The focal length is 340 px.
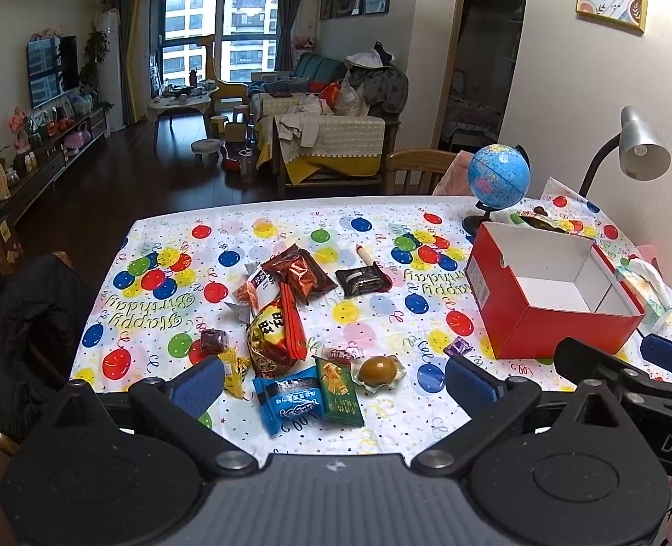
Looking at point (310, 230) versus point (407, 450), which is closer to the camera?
point (407, 450)

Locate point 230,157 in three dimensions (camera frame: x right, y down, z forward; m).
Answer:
(-0.848, -0.933, 2.592)

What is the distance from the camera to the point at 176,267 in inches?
21.71

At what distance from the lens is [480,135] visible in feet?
10.955

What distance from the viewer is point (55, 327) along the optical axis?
0.467m

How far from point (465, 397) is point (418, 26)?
7.878 ft

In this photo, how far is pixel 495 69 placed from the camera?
137.15 inches

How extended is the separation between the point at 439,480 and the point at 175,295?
1.709 ft

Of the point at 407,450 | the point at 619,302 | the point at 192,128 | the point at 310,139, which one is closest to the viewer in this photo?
the point at 407,450

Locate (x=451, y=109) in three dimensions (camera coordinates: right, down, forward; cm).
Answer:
(134.5, -190.9, 353.1)

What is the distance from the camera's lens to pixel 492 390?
0.098 m

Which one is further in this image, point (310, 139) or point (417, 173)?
point (310, 139)

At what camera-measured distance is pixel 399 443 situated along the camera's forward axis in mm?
349

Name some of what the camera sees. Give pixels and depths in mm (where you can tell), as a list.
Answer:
- blue packet (288, 400): 345 mm
- green packet (339, 390): 372 mm
- red box (555, 292): 591 mm
- counter (293, 227): 678 mm
- clear-wrapped round brown treat (378, 371)

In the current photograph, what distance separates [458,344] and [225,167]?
2692 mm

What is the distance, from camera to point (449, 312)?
0.526m

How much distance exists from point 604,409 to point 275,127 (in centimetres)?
218.8

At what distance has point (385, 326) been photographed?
1.611 ft
